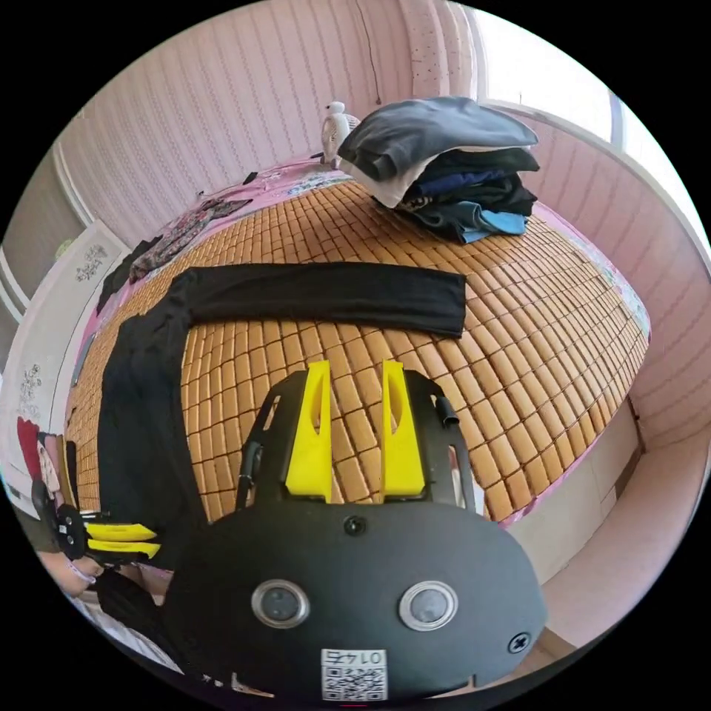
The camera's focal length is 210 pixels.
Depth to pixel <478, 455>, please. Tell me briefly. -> About 6.0in.
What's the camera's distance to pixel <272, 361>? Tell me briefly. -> Looks like 8.8in.
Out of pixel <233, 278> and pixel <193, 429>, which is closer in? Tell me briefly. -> Looks like pixel <193, 429>.
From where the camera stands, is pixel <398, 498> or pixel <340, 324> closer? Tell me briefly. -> Pixel <398, 498> is closer to the camera.
